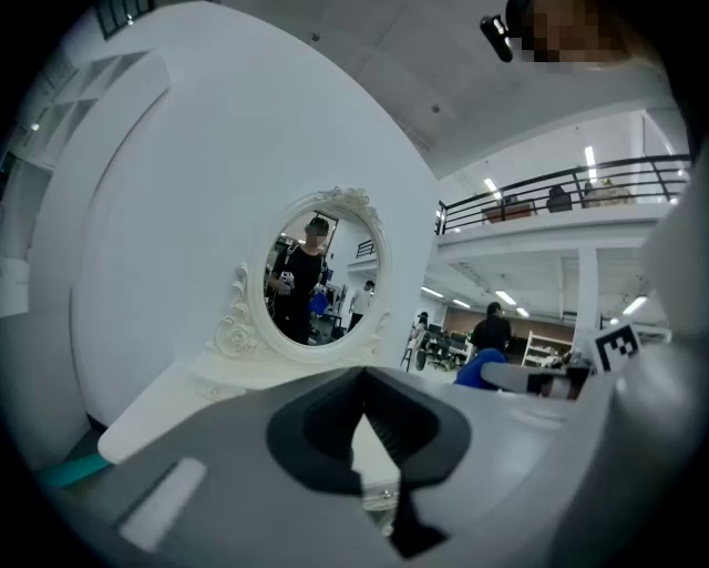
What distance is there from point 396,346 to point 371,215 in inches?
24.24

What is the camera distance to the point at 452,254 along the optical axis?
9.069ft

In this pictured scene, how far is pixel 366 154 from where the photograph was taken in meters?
0.677

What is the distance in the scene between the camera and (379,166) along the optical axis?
2.333 feet

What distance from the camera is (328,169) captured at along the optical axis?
23.55 inches

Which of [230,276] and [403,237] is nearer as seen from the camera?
[230,276]

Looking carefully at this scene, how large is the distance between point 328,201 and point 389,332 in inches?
24.20

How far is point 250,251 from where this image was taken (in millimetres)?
495

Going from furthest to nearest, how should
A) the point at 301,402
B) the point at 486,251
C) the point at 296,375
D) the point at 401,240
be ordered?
the point at 486,251 → the point at 401,240 → the point at 296,375 → the point at 301,402

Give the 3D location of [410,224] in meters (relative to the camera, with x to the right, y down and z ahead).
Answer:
(0.266, -0.305, 0.803)

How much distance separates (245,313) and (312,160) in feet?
2.063

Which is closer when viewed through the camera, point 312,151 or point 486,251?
point 312,151

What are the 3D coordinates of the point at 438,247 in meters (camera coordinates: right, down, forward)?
(1.567, -0.719, 3.055)

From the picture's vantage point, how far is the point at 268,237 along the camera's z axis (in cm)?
50.8

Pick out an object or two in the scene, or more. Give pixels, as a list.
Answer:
- mirror [316, 291]

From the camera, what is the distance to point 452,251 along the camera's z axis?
2.765 meters

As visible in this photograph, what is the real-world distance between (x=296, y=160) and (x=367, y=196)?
31.9 cm

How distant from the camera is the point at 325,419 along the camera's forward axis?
0.223 feet
